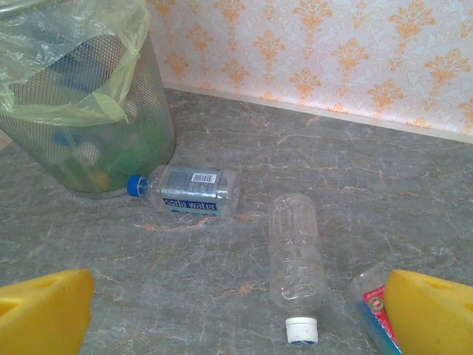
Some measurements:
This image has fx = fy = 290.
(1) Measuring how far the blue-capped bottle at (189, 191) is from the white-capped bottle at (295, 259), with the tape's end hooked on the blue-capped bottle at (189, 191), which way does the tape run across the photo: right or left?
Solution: Right.
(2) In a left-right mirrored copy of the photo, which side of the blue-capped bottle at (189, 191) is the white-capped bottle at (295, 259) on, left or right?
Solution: Left.
